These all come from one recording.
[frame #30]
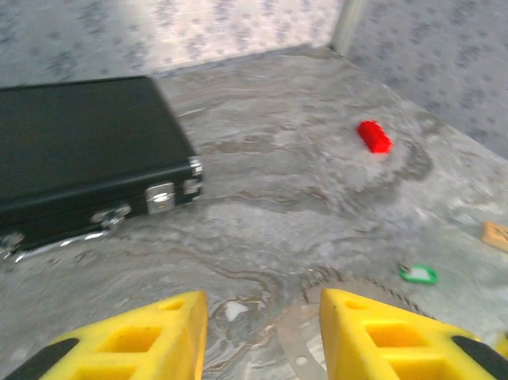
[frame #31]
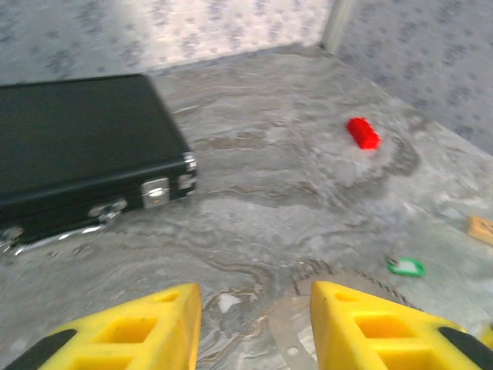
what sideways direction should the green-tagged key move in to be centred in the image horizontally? Left
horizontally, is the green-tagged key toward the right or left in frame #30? Right
